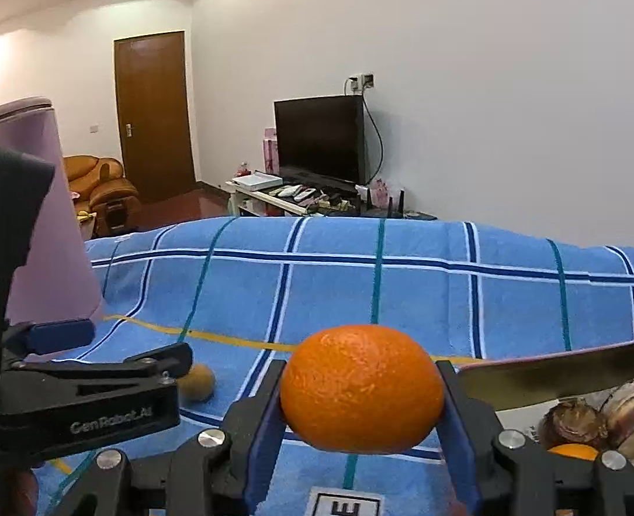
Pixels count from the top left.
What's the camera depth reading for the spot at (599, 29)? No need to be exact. 70 cm
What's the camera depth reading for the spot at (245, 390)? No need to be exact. 23 cm
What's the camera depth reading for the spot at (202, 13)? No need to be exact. 330 cm
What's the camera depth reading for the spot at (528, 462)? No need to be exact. 6 cm
